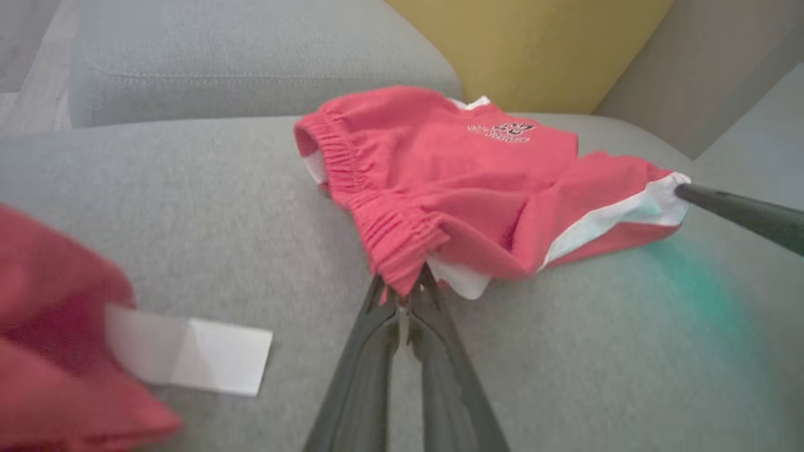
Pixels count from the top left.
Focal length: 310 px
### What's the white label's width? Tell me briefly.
My estimate is 2.5 cm.

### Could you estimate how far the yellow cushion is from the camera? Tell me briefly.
The depth is 49.1 cm.

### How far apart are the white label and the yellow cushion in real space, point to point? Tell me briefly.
About 59.6 cm, straight-line.

